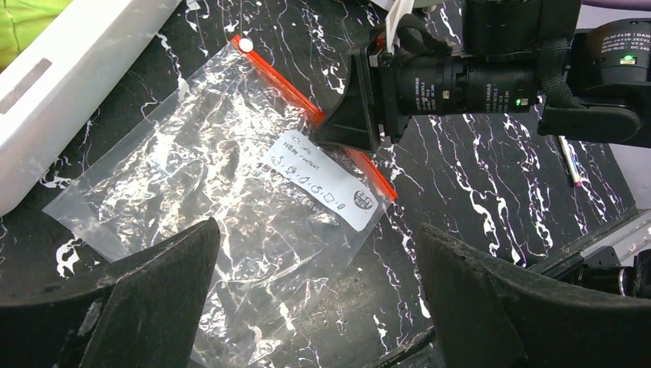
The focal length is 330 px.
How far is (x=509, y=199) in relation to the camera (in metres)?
0.49

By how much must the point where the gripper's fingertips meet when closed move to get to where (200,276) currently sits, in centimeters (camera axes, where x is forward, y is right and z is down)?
(-1.9, -4.5, 1.6)

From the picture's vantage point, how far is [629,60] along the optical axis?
0.21 m

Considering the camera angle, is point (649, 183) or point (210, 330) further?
point (649, 183)

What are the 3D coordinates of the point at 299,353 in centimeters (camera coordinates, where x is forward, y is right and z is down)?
(33.3, -2.0, 16.8)

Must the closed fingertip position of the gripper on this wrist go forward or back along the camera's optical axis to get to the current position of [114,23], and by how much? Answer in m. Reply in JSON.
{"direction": "forward", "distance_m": 0.054}

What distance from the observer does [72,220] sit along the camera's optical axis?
11.33 inches

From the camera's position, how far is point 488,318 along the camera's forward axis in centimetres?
8.3

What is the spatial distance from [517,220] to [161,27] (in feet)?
1.74

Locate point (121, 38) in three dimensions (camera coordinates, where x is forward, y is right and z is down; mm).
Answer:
(263, -159, -119)

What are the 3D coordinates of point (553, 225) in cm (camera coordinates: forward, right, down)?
(51.7, 36.9, 6.1)

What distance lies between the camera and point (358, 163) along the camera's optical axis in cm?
40.6

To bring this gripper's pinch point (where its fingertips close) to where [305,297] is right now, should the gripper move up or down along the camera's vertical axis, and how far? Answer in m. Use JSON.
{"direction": "down", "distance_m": 0.097}

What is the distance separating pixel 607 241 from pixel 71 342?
0.73m

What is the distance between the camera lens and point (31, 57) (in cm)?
17.7

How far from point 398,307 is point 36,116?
0.37m

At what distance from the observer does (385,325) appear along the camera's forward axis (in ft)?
1.23

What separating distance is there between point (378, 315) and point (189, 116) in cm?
30.0

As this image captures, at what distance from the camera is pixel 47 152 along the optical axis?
0.852 feet

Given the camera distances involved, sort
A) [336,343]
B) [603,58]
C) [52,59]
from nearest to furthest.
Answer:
1. [52,59]
2. [603,58]
3. [336,343]

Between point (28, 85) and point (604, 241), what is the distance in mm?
758

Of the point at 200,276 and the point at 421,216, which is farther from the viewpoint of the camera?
the point at 421,216

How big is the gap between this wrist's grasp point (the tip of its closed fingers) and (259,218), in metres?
0.21

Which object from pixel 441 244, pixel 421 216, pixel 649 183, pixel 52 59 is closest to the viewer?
pixel 441 244

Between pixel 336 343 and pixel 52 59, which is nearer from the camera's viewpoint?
pixel 52 59

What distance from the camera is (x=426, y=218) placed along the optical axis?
0.43 meters

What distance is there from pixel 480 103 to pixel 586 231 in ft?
1.44
